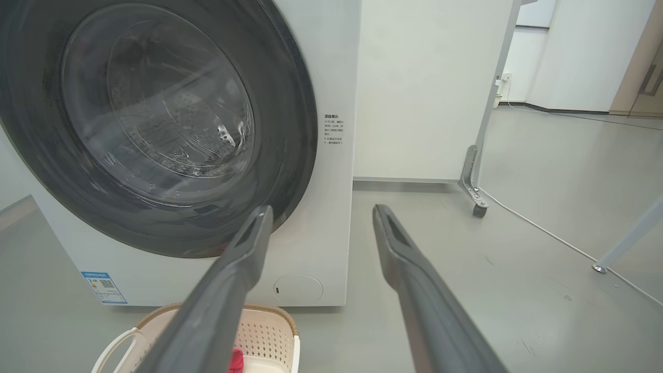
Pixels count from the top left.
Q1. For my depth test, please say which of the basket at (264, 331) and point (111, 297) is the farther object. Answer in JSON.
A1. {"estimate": "point (111, 297)"}

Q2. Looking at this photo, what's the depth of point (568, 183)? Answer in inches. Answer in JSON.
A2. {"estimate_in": 48.0}

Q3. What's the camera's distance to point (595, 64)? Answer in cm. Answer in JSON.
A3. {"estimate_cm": 246.6}

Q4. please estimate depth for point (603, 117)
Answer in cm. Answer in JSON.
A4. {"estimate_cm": 263.5}

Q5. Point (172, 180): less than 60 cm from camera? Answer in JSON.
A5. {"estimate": true}

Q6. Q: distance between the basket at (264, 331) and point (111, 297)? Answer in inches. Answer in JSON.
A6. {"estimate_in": 16.0}

